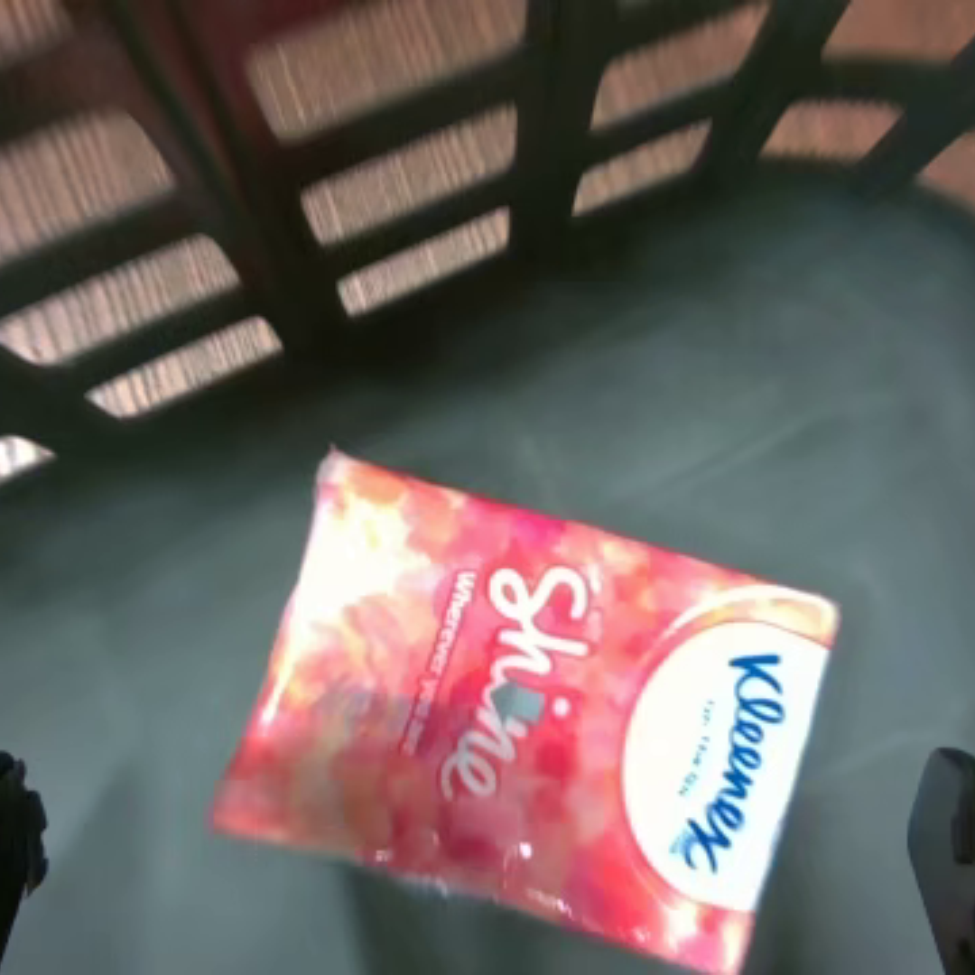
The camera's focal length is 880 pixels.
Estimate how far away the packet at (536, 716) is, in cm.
11.4
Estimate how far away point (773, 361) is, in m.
0.15
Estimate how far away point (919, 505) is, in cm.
14.7
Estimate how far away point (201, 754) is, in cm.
13.9
